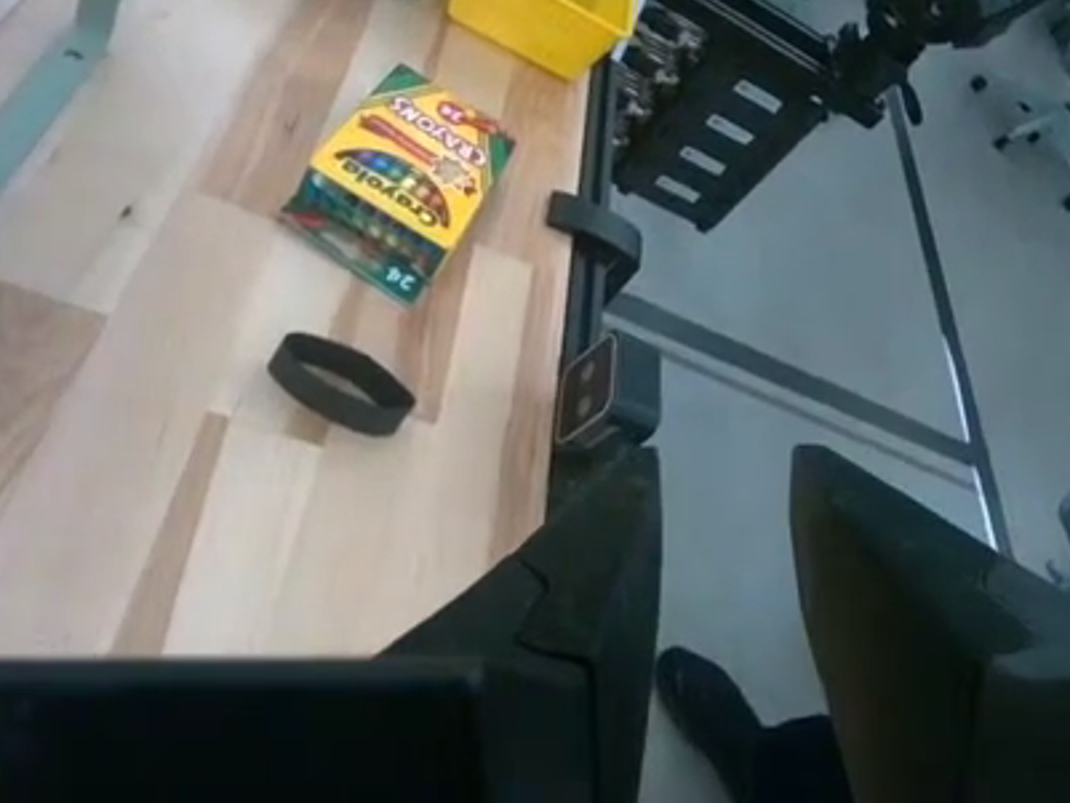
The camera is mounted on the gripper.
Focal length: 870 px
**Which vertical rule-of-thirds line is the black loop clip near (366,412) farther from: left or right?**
Right

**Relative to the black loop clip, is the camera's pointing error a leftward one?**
No

